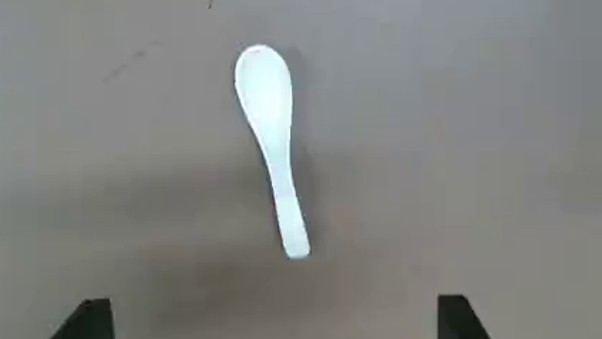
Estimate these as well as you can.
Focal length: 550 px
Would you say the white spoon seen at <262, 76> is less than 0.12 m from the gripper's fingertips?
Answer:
No.
